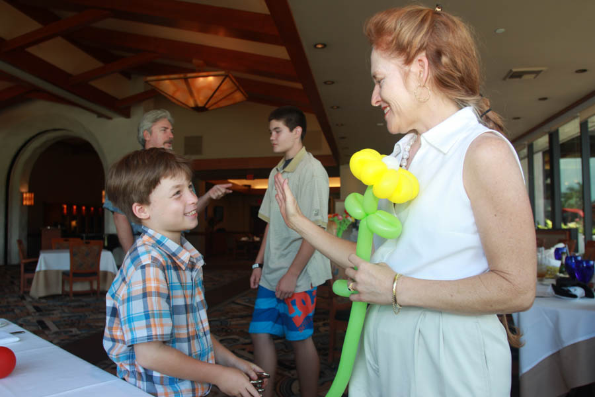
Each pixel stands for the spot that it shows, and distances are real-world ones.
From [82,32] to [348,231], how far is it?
6593mm

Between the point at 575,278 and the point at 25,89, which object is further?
the point at 25,89

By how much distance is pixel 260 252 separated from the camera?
2523 millimetres

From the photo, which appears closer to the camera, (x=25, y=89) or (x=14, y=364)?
(x=14, y=364)

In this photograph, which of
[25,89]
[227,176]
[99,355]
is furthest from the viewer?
[227,176]

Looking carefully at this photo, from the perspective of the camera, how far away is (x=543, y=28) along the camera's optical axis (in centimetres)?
438

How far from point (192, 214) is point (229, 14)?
17.4ft

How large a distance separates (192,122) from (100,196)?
7098mm

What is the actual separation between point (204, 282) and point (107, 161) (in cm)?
462

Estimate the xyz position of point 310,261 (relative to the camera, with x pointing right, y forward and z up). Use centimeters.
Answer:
(6, 215, -32)

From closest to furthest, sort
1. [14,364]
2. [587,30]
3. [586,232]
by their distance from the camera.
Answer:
[14,364] → [587,30] → [586,232]

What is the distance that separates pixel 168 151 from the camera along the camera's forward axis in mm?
1329

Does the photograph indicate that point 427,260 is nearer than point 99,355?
Yes

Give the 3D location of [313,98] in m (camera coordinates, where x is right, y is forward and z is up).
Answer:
(0.24, 6.39, 1.48)

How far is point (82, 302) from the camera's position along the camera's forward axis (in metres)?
6.15

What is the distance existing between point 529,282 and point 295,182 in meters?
1.51

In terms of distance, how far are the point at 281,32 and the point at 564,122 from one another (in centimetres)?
629

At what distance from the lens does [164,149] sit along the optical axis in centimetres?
136

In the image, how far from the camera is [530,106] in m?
7.33

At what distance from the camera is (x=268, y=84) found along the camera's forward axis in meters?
9.70

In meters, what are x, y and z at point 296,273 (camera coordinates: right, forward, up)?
(0.00, 2.04, -0.36)

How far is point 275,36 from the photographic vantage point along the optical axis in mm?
5812

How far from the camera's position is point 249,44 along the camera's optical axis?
7453 millimetres
